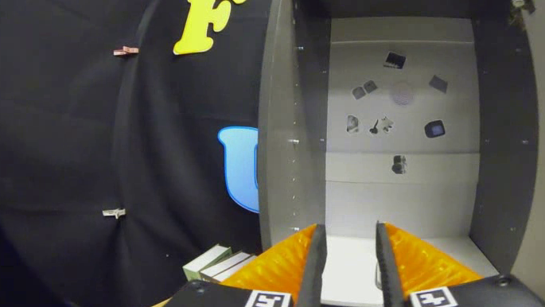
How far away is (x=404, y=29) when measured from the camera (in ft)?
1.651

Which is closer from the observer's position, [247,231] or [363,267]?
[363,267]

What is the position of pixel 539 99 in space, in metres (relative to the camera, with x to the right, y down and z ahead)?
(0.333, -0.066, 0.193)

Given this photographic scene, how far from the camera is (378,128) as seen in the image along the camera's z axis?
54.6cm

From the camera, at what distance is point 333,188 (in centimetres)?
59.2

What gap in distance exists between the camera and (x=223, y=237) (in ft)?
3.012

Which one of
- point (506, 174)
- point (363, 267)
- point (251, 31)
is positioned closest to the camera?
point (506, 174)

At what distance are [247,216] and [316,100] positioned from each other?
21.66 inches

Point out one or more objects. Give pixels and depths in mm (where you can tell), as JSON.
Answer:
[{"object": "dark cloth wall", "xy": [74, 138]}, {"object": "pale cabinet floor", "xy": [348, 270], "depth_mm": 438}, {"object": "hinge", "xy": [519, 3], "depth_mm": 172}]

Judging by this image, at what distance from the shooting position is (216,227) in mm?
921

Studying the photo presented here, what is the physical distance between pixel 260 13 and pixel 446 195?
0.880 m

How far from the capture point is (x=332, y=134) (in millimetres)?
590

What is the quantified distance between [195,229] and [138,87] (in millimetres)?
663

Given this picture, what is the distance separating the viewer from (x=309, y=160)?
49.5 centimetres

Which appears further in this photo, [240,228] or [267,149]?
[240,228]

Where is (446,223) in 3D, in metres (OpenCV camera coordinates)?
(0.382, 0.204, 0.488)

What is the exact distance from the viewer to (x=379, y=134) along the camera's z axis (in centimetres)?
54.5

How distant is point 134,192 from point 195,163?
336 millimetres
